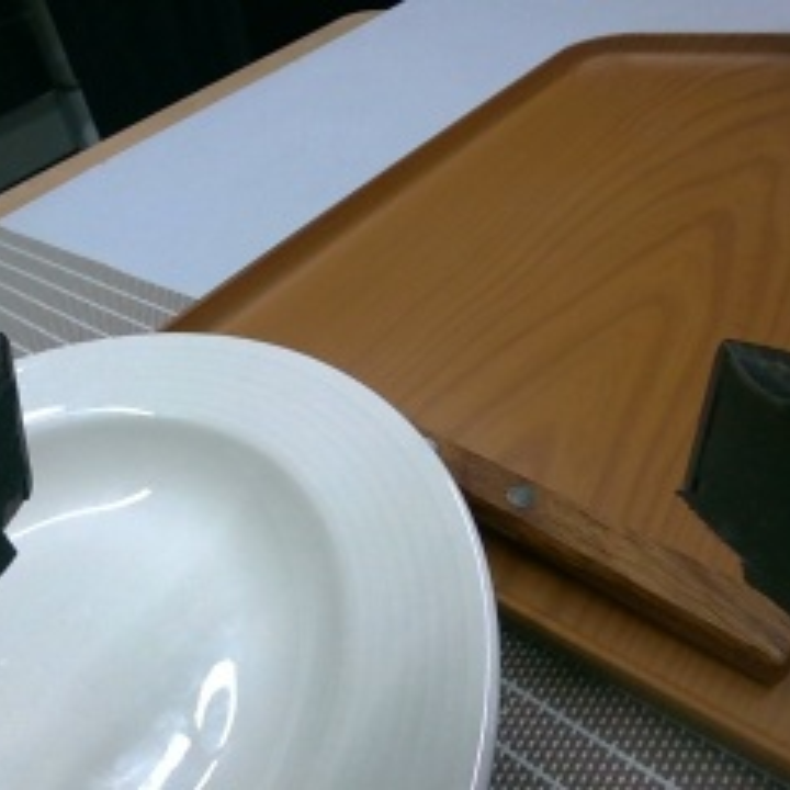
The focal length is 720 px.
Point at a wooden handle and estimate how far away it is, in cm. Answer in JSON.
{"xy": [699, 604], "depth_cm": 14.5}
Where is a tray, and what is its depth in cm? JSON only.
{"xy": [709, 189], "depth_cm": 28.8}
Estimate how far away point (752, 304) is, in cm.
22.8
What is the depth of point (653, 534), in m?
0.171
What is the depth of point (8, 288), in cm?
35.9
